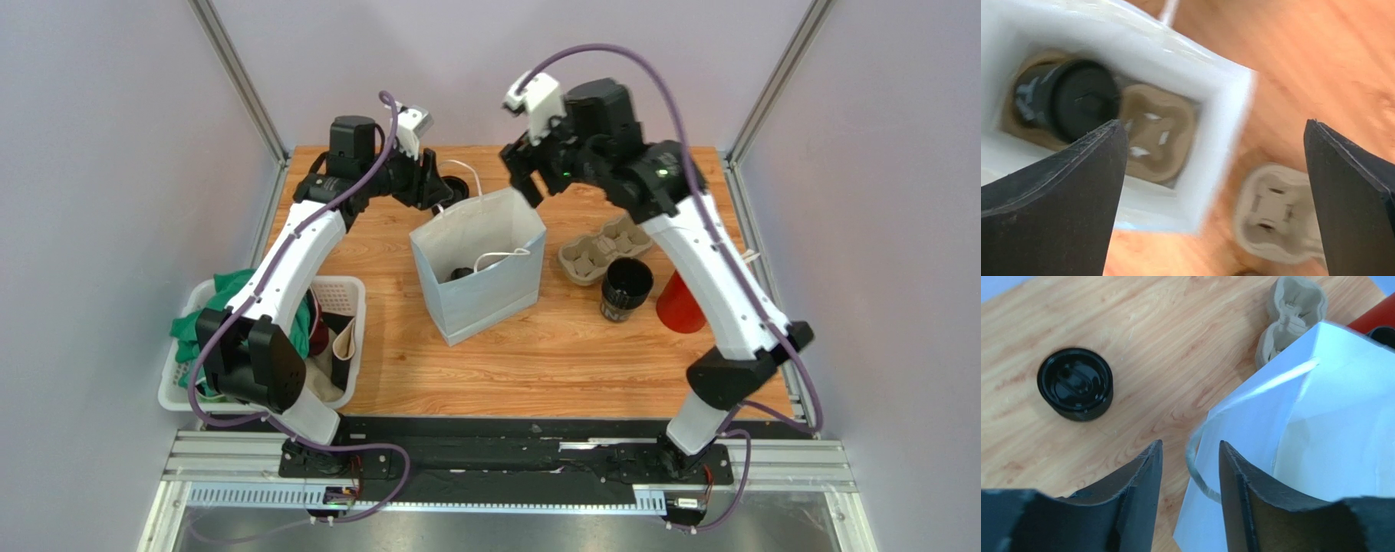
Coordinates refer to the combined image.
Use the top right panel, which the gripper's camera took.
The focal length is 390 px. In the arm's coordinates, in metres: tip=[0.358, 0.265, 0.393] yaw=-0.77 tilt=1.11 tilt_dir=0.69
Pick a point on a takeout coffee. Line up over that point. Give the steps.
Takeout coffee: pixel (1066, 98)
Going straight down, the gripper lands at: (1156, 156)
Error right in the image ≈ -0.094 m
Error up in the image ≈ 0.051 m
Image right, in the arm's axes = (cos(yaw), sin(yaw)) = (cos(-0.77), sin(-0.77)) = (0.718, -0.696)
Image up, in the arm's axes = (-sin(yaw), cos(yaw)) = (0.696, 0.718)
Move = error right × image right + error up × image up = -0.094 × (0.718, -0.696) + 0.051 × (0.696, 0.718) = (-0.032, 0.102) m
Target = tip + move = (0.358, 0.265) + (-0.032, 0.102) = (0.326, 0.367) m
Length of the move = √((-0.032)² + 0.102²) = 0.107 m
Lined up before moving (within 0.02 m)? 0.107 ≥ 0.02, so no
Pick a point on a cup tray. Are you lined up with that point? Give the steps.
Cup tray: pixel (1156, 132)
Going straight down, the gripper lands at: (1156, 156)
Error right in the image ≈ 0.001 m
Error up in the image ≈ 0.032 m
Image right, in the arm's axes = (cos(yaw), sin(yaw)) = (cos(-0.77), sin(-0.77)) = (0.718, -0.696)
Image up, in the arm's axes = (-sin(yaw), cos(yaw)) = (0.696, 0.718)
Move = error right × image right + error up × image up = 0.001 × (0.718, -0.696) + 0.032 × (0.696, 0.718) = (0.023, 0.022) m
Target = tip + move = (0.358, 0.265) + (0.023, 0.022) = (0.381, 0.287) m
Length of the move = √(0.023² + 0.022²) = 0.032 m
Lined up (within 0.02 m)? 0.032 ≥ 0.02, so no
